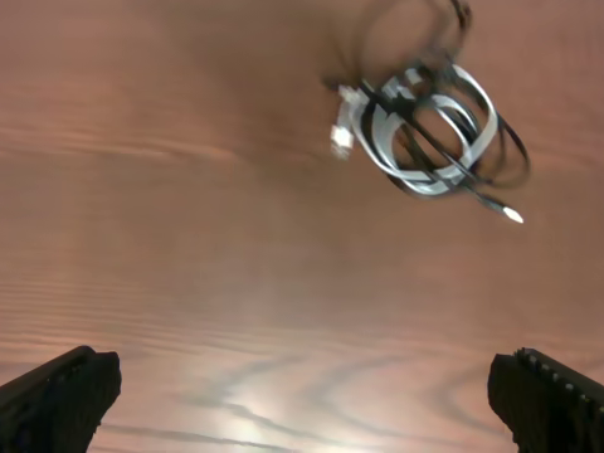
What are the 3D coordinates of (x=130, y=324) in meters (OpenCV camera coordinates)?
(-0.156, 0.088, 0.371)

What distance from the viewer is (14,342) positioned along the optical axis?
36.7cm

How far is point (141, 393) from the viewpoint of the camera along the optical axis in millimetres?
366

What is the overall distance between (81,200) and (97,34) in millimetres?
163

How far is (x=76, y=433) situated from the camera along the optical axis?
84 mm

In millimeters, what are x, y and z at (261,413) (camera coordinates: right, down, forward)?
(-37, 168, 366)

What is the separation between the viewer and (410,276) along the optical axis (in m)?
0.381

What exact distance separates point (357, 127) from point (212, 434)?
1.016ft

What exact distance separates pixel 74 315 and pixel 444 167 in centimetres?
37.0

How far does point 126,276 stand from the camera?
37.5 centimetres

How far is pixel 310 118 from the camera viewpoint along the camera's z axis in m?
0.392

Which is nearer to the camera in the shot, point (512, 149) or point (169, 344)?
point (169, 344)

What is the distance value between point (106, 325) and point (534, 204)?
0.417 metres

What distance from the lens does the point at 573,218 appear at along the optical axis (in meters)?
0.390

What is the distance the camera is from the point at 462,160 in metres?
0.385
